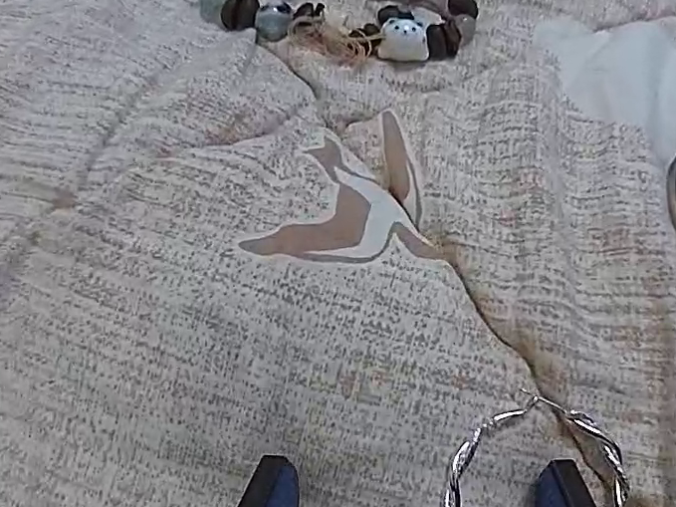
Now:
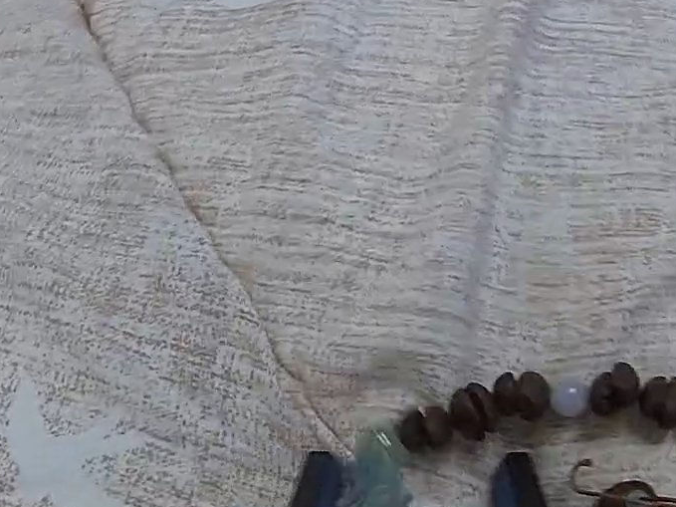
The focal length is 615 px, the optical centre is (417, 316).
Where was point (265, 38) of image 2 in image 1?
out of view
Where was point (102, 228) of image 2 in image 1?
out of view
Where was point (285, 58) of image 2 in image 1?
out of view
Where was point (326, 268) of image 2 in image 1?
out of view
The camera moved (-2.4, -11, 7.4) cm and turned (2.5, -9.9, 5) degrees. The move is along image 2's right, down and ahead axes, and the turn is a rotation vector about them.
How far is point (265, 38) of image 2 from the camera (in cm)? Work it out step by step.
In image 1: out of view, so can't triangulate
Depth ≈ 14.4 cm
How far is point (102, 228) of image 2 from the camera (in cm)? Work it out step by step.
In image 1: out of view, so can't triangulate
Depth ≈ 11.8 cm
